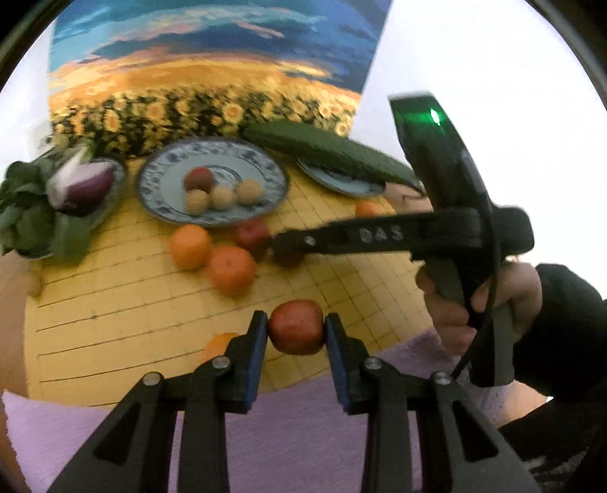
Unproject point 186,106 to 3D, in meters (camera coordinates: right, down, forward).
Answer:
(-0.141, -0.201, 0.236)

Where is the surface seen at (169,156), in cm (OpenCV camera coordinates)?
(-15.6, -12.8, 24.2)

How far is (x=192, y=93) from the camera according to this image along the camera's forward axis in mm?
225

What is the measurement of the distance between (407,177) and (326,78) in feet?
0.66

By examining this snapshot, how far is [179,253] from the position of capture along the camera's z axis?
0.513 feet

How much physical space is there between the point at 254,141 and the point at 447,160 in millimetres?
242

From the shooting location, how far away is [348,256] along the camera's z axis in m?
0.23

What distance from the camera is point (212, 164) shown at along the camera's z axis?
25.9cm

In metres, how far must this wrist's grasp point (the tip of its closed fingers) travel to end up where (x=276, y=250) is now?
0.06

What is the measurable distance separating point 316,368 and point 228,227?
0.15 metres

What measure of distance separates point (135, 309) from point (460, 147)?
9.37 inches

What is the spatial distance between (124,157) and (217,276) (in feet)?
0.84

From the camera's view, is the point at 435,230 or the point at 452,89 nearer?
the point at 435,230

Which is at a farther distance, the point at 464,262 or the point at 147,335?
the point at 147,335

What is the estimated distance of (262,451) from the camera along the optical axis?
106 mm

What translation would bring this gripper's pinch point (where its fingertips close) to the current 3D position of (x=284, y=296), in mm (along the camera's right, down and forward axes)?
(-7, -4, 56)

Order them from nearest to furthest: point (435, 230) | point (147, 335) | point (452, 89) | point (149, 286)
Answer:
point (435, 230) < point (147, 335) < point (149, 286) < point (452, 89)

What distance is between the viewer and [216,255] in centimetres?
16.0

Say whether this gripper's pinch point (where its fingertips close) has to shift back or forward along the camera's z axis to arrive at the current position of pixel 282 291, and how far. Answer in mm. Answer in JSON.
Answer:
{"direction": "forward", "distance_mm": 58}

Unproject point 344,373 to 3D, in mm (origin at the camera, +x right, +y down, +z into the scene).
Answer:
(19, 43, 77)

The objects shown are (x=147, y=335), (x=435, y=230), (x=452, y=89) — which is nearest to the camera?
(x=435, y=230)

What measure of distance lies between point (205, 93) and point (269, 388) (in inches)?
13.18

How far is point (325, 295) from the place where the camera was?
197mm

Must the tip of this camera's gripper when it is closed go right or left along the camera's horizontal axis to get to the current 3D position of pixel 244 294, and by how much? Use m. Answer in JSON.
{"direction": "left", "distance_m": 0.038}

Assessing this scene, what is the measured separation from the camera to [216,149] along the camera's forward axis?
27.6cm

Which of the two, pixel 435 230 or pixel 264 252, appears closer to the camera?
pixel 435 230

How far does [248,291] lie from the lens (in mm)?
181
